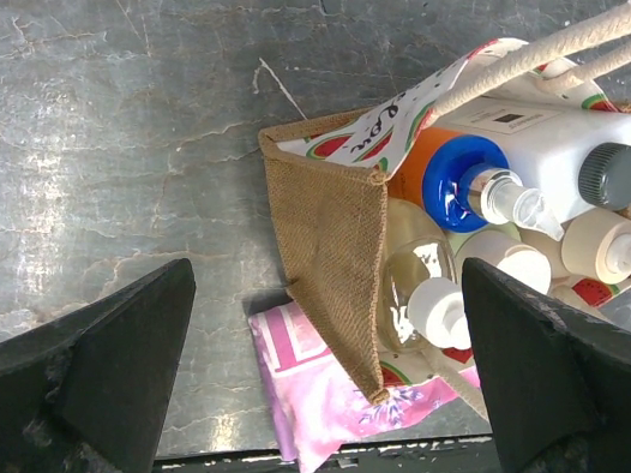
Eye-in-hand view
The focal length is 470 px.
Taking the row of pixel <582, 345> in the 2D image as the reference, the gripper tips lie above it.
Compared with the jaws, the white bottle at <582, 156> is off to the right.
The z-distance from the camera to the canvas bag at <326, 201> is 11 inches.
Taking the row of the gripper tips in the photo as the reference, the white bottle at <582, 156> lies above it.
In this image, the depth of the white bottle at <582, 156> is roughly 10 inches.
